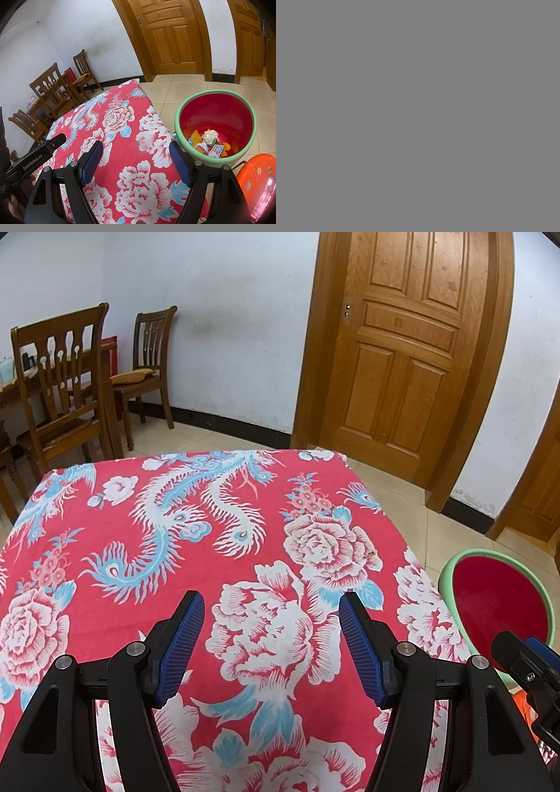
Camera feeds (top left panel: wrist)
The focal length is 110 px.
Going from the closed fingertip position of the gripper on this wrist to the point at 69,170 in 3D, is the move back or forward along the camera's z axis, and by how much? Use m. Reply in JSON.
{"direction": "back", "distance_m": 0.068}

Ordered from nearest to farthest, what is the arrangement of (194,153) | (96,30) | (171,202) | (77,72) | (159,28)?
(171,202) → (194,153) → (159,28) → (96,30) → (77,72)

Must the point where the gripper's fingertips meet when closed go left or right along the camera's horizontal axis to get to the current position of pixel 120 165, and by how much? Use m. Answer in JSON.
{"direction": "left", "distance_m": 0.037}

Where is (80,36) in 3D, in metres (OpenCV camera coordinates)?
(-0.991, -1.378, 1.290)

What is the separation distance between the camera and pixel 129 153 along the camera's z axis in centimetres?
22.5

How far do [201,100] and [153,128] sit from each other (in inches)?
8.25

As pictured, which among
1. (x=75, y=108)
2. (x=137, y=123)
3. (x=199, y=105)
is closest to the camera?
(x=137, y=123)

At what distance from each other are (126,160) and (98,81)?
2.108 m

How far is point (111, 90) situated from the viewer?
495mm

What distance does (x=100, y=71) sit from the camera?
181.0cm

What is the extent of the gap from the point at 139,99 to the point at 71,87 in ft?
4.503

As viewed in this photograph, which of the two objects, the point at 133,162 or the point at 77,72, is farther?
the point at 77,72

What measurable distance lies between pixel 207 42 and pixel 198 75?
1.877ft

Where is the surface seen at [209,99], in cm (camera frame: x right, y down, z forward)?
(24.9, -5.0, 30.4)

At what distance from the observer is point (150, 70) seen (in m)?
1.490

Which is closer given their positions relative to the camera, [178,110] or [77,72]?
[178,110]

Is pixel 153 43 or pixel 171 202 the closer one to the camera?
pixel 171 202

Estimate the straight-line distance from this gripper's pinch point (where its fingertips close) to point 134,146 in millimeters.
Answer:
110

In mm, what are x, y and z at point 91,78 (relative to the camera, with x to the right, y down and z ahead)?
(-831, -645, 1721)

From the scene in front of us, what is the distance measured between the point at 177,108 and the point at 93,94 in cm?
167.1

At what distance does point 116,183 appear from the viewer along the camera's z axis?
0.180m

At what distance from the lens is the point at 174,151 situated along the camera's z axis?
0.099 metres

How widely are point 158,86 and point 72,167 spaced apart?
4.738ft

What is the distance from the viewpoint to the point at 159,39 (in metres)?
1.183

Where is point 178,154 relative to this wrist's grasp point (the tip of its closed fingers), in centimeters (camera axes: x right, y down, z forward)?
(3.7, 0.2, -4.1)

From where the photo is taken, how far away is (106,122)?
332 millimetres

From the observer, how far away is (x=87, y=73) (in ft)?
5.825
